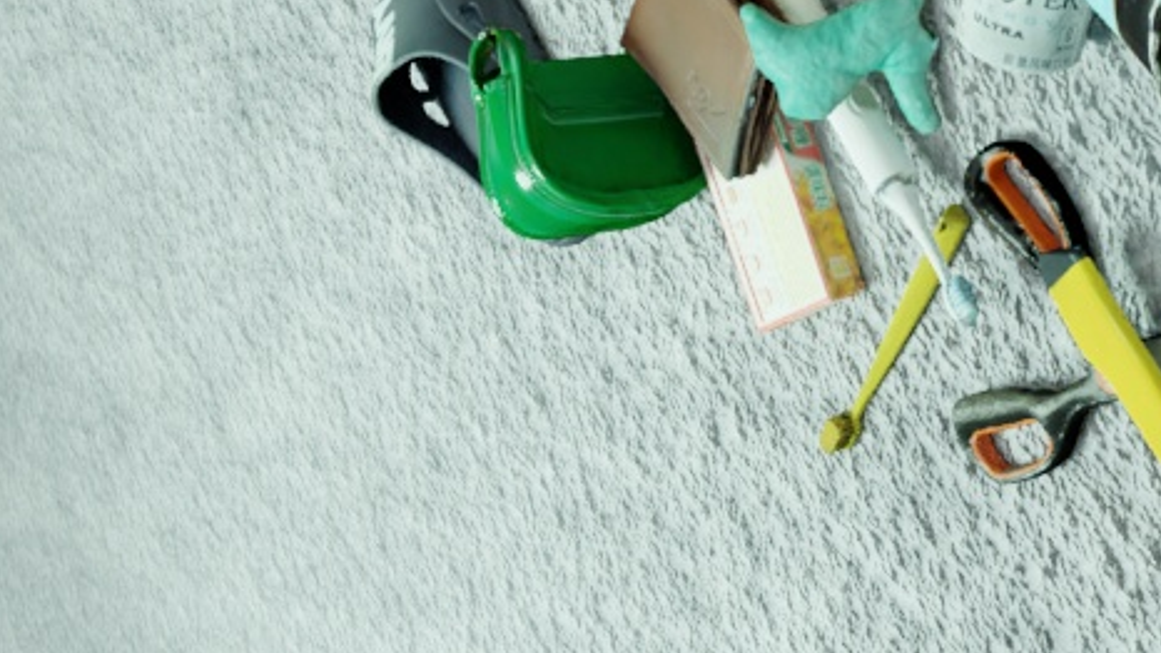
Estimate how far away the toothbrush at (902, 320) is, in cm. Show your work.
Edges: (964, 206), (829, 453)
Real size across the view ~ 14.5 cm
Size in the image = sqrt((964 - 829)**2 + (453 - 206)**2) = 281 px
Focal length ~ 2290 px
Depth = focal length * real size / size in the image = 2290 * 14.5 / 281 = 118.2 cm
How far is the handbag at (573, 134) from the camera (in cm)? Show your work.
Edges: (478, 164), (702, 164)
Real size across the view ~ 12.5 cm
Size in the image = 702 - 478 = 224 px
Depth = focal length * real size / size in the image = 2290 * 12.5 / 224 = 127.8 cm
